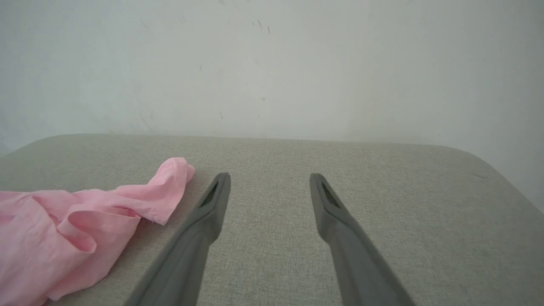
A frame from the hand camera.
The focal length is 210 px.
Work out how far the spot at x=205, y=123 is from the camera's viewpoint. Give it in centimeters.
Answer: It's roughly 62.4cm from the lens.
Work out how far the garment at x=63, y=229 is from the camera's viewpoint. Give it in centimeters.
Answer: It's roughly 17.8cm from the lens.
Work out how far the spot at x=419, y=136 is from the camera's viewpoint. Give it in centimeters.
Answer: It's roughly 52.9cm from the lens.
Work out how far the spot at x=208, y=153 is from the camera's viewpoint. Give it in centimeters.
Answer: It's roughly 39.6cm from the lens.
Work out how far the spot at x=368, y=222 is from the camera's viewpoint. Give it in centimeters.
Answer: It's roughly 24.6cm from the lens.
